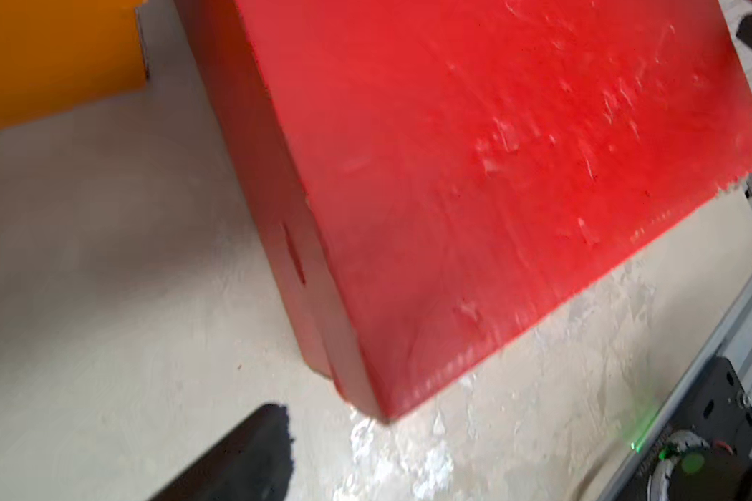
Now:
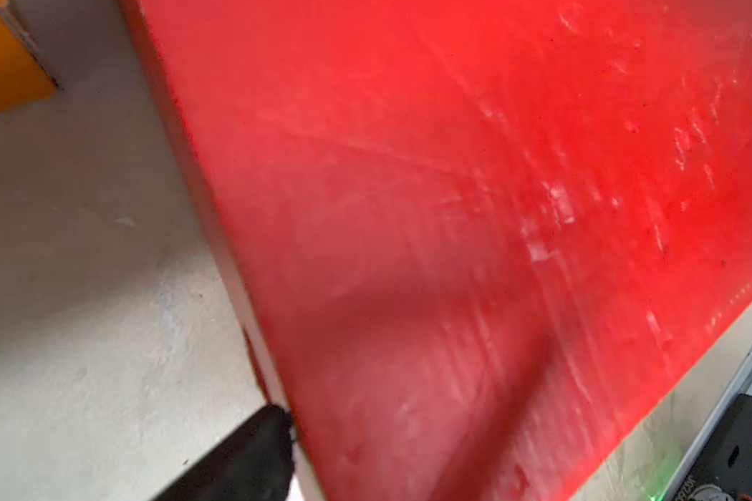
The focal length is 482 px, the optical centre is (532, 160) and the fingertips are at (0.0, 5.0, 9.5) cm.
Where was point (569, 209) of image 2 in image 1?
[515, 139]
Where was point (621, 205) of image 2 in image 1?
[557, 141]
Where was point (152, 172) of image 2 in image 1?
[213, 144]
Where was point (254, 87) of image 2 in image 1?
[300, 42]
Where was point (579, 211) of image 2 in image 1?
[522, 141]
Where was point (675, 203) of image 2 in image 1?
[603, 145]
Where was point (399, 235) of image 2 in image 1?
[388, 139]
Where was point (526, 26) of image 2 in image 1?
[483, 11]
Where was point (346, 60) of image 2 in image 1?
[356, 30]
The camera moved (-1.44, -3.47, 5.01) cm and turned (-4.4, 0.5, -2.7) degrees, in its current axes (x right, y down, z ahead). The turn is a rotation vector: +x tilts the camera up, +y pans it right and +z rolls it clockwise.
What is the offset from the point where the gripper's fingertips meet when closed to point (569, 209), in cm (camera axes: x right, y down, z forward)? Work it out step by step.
In image 1: (515, 139)
Lens distortion: small
Corrected for the turn = (515, 139) rotated by (4.4, -0.5, 2.7) degrees = (513, 101)
Parallax in y = 101 - 209 = -108 px
Pixels from centre = 101 - 160 = -59 px
Depth = (focal length × move down - pixels from centre × move ahead) / parallax = (482 × (-3.47) - (-59) × 5.01) / (-108) = (-1672.54 - (-295.59)) / (-108) = -1376.95 / (-108) = 12.7 cm
Right of the camera = (x - centre x) × depth / focal length = (569 - 532) × 12.7 / 482 = 1.0 cm
Down from the camera = (y - centre y) × depth / focal length = (209 - 160) × 12.7 / 482 = 1.3 cm
Offset = (right, down, depth) - fingertips = (1.0, 1.3, 12.7) - (0.0, 5.0, 9.5) = (1.0, -3.7, 3.2) cm
Between the fingers? no
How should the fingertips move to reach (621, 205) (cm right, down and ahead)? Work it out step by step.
In image 1: (557, 141)
Lens distortion: small
Corrected for the turn = (557, 141) rotated by (4.4, -0.5, 2.7) degrees = (555, 105)
Parallax in y = 105 - 205 = -100 px
Pixels from centre = 105 - 160 = -55 px
Depth = (focal length × move down - pixels from centre × move ahead) / parallax = (482 × (-3.47) - (-55) × 5.01) / (-100) = (-1672.54 - (-275.55)) / (-100) = -1396.99 / (-100) = 14.0 cm
Right of the camera = (x - centre x) × depth / focal length = (621 - 532) × 14.0 / 482 = 2.6 cm
Down from the camera = (y - centre y) × depth / focal length = (205 - 160) × 14.0 / 482 = 1.3 cm
Offset = (right, down, depth) - fingertips = (2.6, 1.3, 14.0) - (0.0, 5.0, 9.5) = (2.6, -3.7, 4.5) cm
Between the fingers? no
